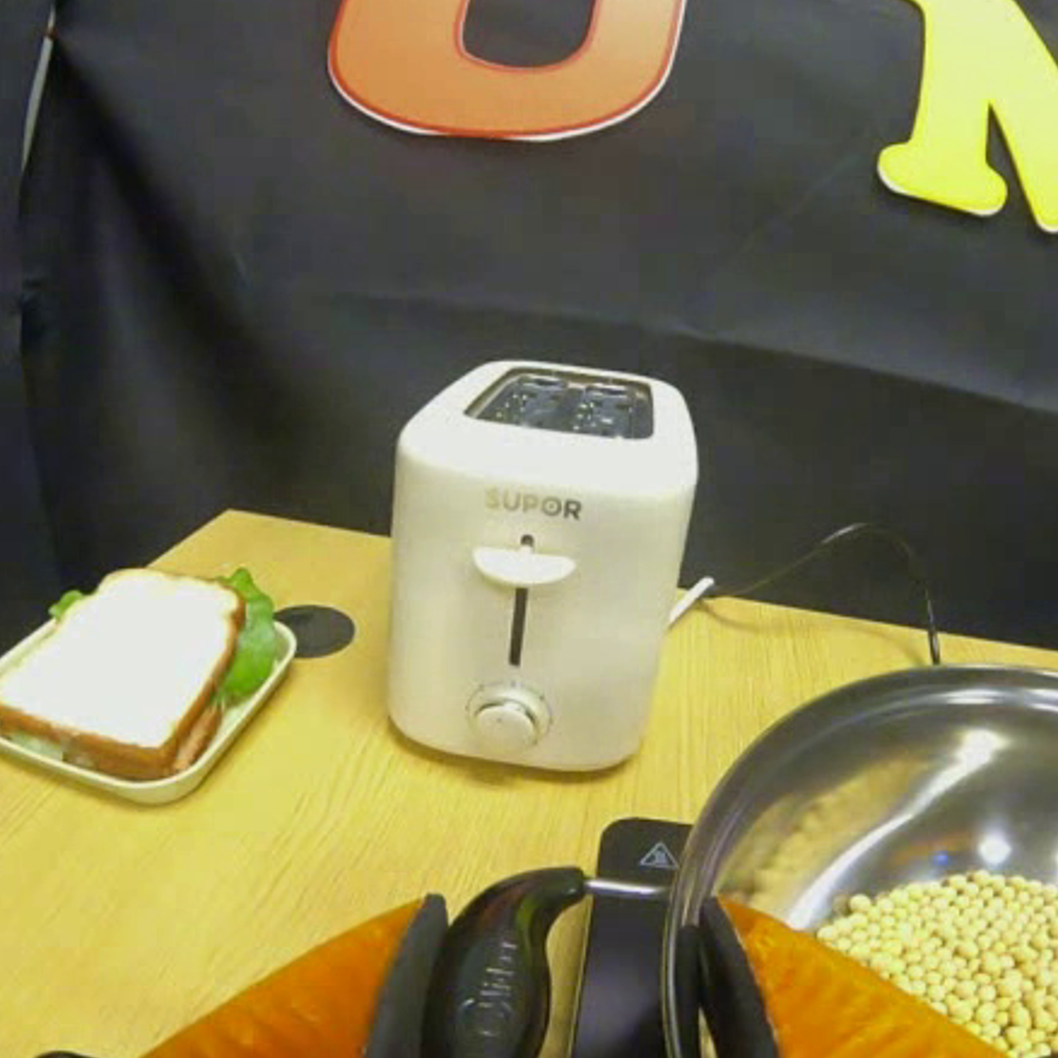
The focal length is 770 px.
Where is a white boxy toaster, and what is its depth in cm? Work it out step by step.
Position in the image: (553, 444)
Endpoints: (390, 542), (678, 585)
Size in the image = √((678 − 390)² + (585 − 542)²) = 291 px
Physical size ≈ 11.1 cm
Distance = focal length × physical size / size in the image = 770 × 11.1 / 291 = 29.4 cm
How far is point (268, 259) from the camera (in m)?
0.500
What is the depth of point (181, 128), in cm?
43.3
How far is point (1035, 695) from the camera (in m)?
0.232
